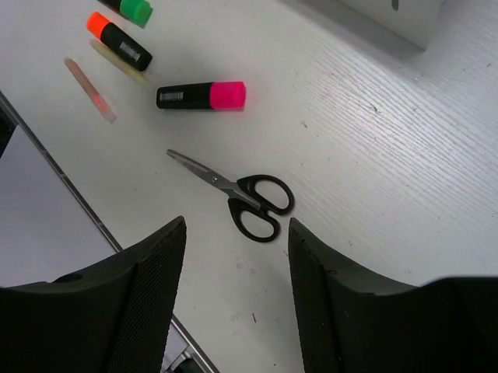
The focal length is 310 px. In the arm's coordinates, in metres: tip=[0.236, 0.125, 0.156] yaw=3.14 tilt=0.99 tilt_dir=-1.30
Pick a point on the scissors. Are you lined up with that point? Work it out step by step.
Scissors: at (244, 198)
Spot straight below the gripper: (302, 216)
Gap right in the picture: about -0.057 m
Gap up in the picture: about 0.017 m
Picture right, in the arm's axes = (cos(yaw), sin(yaw)) = (cos(3.14), sin(3.14)) = (-1.000, 0.002)
Picture up, in the arm's axes = (-sin(yaw), cos(yaw)) = (-0.002, -1.000)
Move = gap right * picture right + gap up * picture up = -0.057 * (-1.000, 0.002) + 0.017 * (-0.002, -1.000) = (0.057, -0.017) m
Target = tip + move = (0.236, 0.125) + (0.057, -0.017) = (0.293, 0.108) m
Distance to move = sqrt(0.057^2 + (-0.017)^2) = 0.059 m
Lined up (within 0.02 m)? 0.059 >= 0.02, so no
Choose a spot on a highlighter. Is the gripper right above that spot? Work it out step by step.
Highlighter: at (106, 31)
Spot straight below the gripper: (302, 216)
Gap right in the picture: about -0.234 m
Gap up in the picture: about 0.219 m
Picture right, in the arm's axes = (cos(yaw), sin(yaw)) = (cos(3.14), sin(3.14)) = (-1.000, 0.002)
Picture up, in the arm's axes = (-sin(yaw), cos(yaw)) = (-0.002, -1.000)
Move = gap right * picture right + gap up * picture up = -0.234 * (-1.000, 0.002) + 0.219 * (-0.002, -1.000) = (0.234, -0.219) m
Target = tip + move = (0.236, 0.125) + (0.234, -0.219) = (0.470, -0.094) m
Distance to move = sqrt(0.234^2 + (-0.219)^2) = 0.320 m
Lined up (within 0.02 m)? 0.320 >= 0.02, so no
